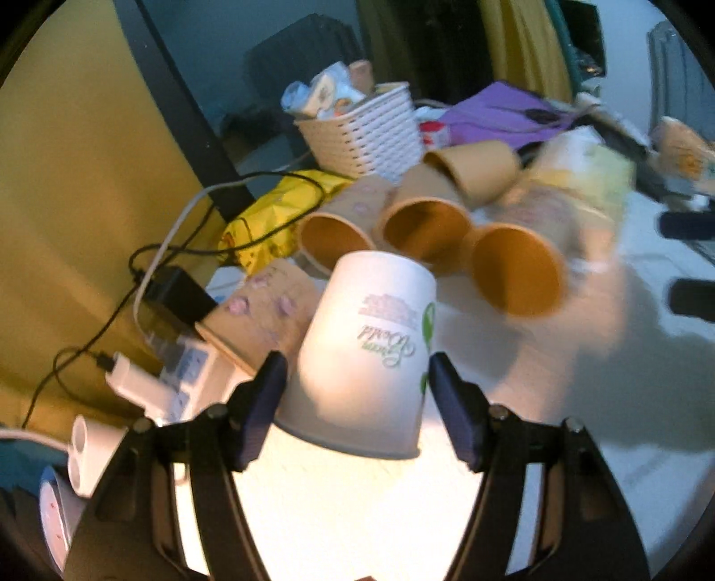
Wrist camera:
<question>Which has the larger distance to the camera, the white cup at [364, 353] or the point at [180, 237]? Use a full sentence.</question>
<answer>Of the white cup at [364, 353] and the point at [180, 237], the more remote from the camera is the point at [180, 237].</answer>
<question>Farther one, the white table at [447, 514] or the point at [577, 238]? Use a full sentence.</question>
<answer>Of the white table at [447, 514] and the point at [577, 238], the one with the larger depth is the point at [577, 238].</answer>
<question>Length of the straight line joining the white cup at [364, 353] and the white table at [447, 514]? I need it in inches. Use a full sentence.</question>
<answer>The segment joining the white cup at [364, 353] and the white table at [447, 514] has a length of 4.7 inches.</answer>
